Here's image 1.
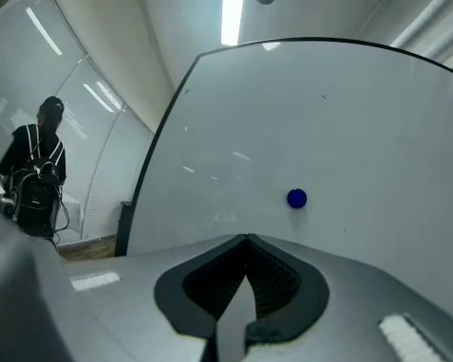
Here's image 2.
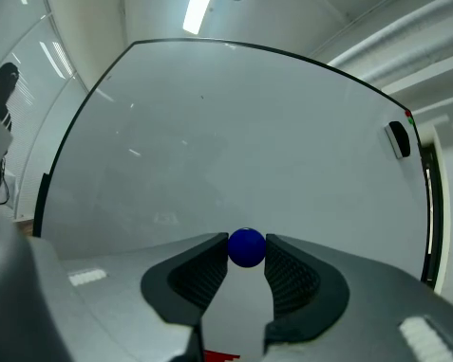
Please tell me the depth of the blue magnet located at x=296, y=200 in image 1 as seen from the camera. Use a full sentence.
The blue magnet located at x=296, y=200 in image 1 is at a depth of 0.202 m.
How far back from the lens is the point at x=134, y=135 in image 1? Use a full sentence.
From where the picture was taken, the point at x=134, y=135 in image 1 is about 2.661 m away.
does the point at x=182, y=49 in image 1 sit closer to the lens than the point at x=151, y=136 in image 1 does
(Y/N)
Y
